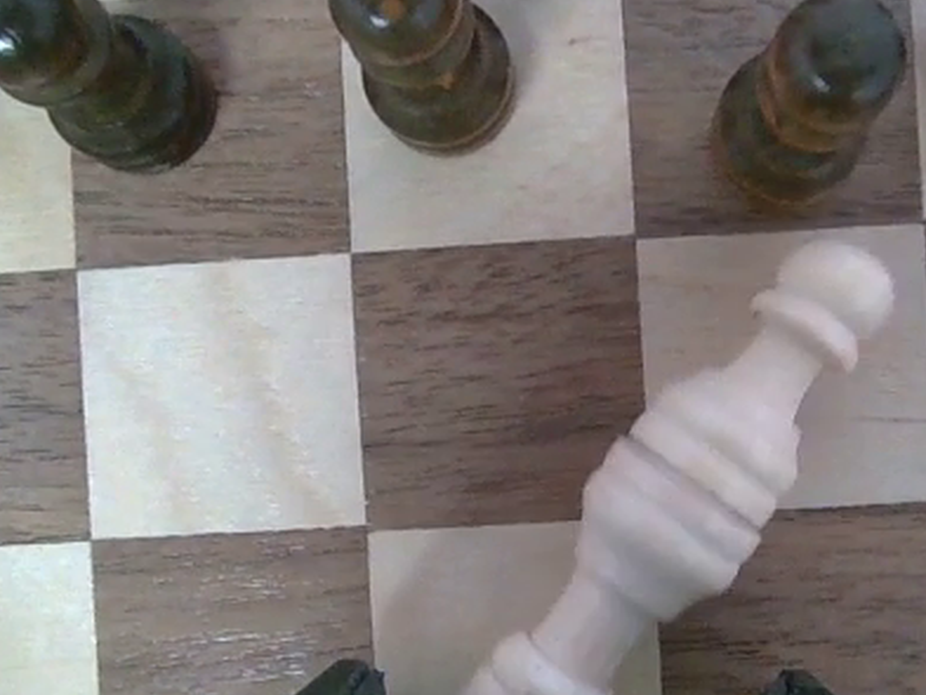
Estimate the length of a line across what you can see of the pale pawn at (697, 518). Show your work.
Actual size ≈ 1.7 cm
Edge pixels: (609, 456), (749, 556)
Size in the image = √((749 − 609)² + (556 − 456)²) = 172 px
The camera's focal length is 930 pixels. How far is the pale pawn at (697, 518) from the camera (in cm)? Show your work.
Distance = focal length × actual size / size in the image = 930 × 1.7 / 172 = 9.2 cm
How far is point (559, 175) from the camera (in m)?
0.10
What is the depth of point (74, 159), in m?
0.10
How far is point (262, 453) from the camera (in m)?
0.10
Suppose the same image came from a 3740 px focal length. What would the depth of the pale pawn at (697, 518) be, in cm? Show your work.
Distance = focal length × actual size / size in the image = 3740 × 1.7 / 172 = 37.0 cm
